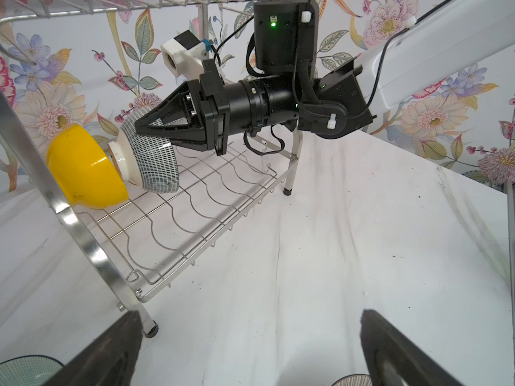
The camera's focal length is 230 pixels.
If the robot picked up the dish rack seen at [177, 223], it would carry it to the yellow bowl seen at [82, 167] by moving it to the left in the frame.
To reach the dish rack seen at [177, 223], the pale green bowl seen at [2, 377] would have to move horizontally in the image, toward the right.
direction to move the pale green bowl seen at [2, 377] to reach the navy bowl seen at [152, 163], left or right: right
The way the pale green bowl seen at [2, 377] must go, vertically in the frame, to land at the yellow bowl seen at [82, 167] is up.
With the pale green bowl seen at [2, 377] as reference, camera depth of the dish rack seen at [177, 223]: farther.
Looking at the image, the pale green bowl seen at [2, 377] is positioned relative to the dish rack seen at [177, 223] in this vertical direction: down.
